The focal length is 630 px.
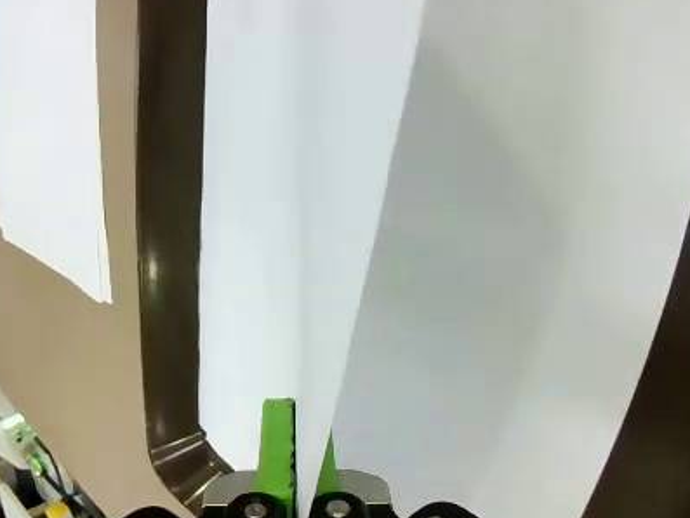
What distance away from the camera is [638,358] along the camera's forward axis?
0.176m

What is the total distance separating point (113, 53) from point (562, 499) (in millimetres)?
316

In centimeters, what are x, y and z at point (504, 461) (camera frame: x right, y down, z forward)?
(5.9, 7.3, 21.6)

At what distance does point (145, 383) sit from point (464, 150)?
0.220 meters

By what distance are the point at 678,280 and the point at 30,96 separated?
43.3 cm

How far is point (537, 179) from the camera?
18.5 cm

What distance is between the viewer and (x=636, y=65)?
0.514ft

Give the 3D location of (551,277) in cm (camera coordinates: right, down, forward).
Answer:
(6.5, 0.6, 19.0)

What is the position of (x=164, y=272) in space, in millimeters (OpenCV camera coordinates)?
(-90, 7, 305)

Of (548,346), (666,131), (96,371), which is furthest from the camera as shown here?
(96,371)

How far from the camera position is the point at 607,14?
0.518 ft

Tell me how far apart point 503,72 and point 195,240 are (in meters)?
0.179

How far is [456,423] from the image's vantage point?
0.746ft

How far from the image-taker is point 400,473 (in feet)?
0.825

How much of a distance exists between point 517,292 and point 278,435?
10.3 centimetres

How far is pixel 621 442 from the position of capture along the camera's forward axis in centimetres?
18.4

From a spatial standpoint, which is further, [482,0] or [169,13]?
[169,13]

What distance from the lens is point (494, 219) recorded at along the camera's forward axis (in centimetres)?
19.9

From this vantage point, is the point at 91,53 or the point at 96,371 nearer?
the point at 91,53

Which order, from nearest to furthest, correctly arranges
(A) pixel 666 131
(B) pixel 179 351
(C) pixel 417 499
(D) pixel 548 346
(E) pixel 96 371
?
(A) pixel 666 131 < (D) pixel 548 346 < (C) pixel 417 499 < (B) pixel 179 351 < (E) pixel 96 371

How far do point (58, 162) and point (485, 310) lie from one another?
32.6cm

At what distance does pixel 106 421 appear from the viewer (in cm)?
45.0
